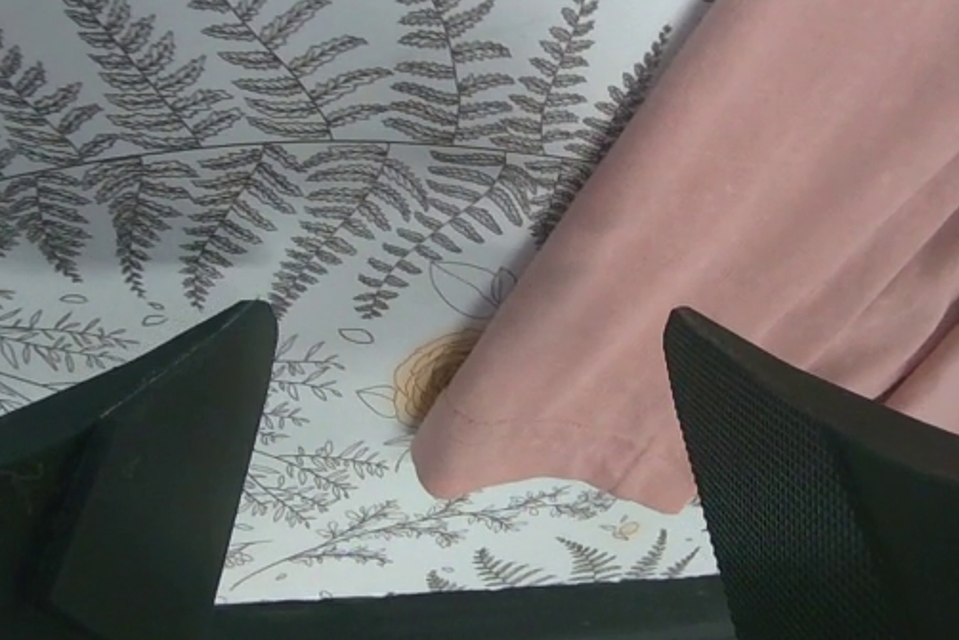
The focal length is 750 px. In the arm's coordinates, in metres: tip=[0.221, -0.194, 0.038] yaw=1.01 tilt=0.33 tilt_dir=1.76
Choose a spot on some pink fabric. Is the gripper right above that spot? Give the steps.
Pink fabric: at (852, 176)
Going straight down, the gripper lands at: (436, 241)
Gap right in the picture ≈ 0.098 m
Gap up in the picture ≈ 0.010 m
Picture right, in the arm's axes = (cos(yaw), sin(yaw)) = (cos(1.01), sin(1.01)) = (0.532, 0.847)
Picture up, in the arm's axes = (-sin(yaw), cos(yaw)) = (-0.847, 0.532)
Move = gap right × picture right + gap up × picture up = 0.098 × (0.532, 0.847) + 0.010 × (-0.847, 0.532) = (0.044, 0.088) m
Target = tip + move = (0.221, -0.194) + (0.044, 0.088) = (0.265, -0.106) m
Length of the move = √(0.044² + 0.088²) = 0.098 m
Lined up (within 0.02 m)? 0.098 ≥ 0.02, so no
